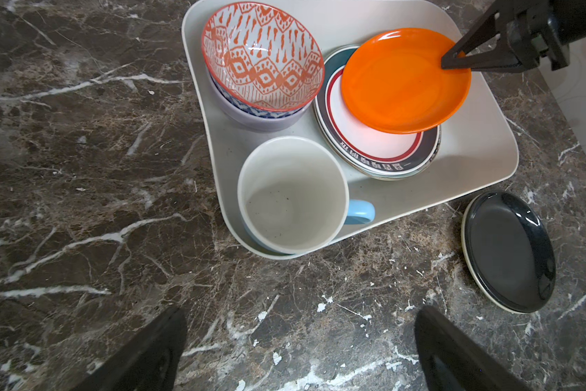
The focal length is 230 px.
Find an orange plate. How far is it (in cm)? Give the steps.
Pixel: (400, 94)
Opposite edges: (377, 35), (432, 127)
Size in pixels = √((432 - 377)² + (127 - 35)²) = 107 px
Real size ≈ 14.0 cm
Distance from the camera = focal length · real size / size in pixels = 230 · 14.0 / 107 = 30.1 cm
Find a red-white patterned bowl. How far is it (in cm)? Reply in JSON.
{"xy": [261, 53], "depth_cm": 26.8}
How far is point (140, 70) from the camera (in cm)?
27.7
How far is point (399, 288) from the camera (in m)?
0.285
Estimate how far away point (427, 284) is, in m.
0.297
